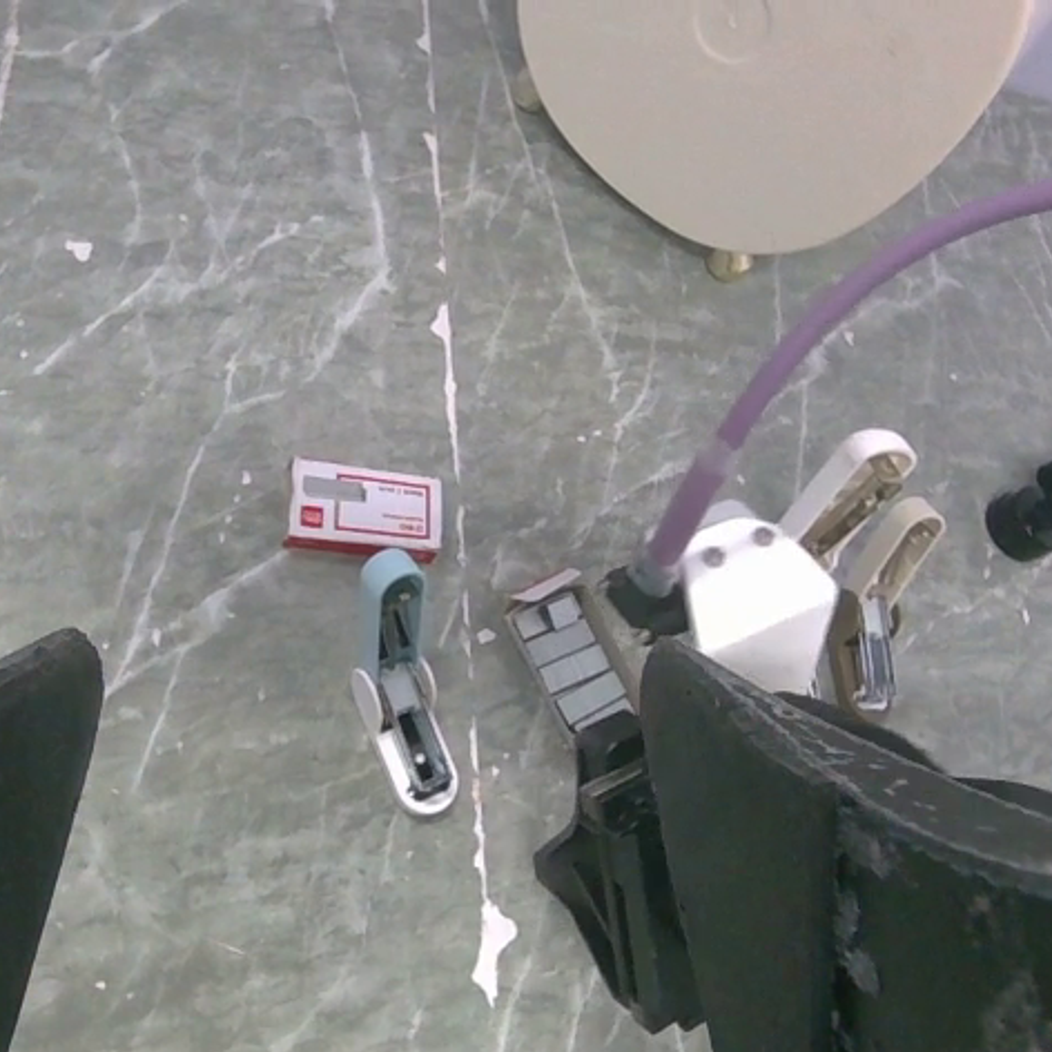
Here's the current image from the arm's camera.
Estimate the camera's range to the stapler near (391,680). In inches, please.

15.6 in

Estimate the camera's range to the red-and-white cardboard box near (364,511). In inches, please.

16.7 in

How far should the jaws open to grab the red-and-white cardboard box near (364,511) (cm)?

3.8 cm

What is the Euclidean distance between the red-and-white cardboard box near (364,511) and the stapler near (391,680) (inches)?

3.0 in

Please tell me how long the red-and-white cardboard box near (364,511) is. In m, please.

0.067 m

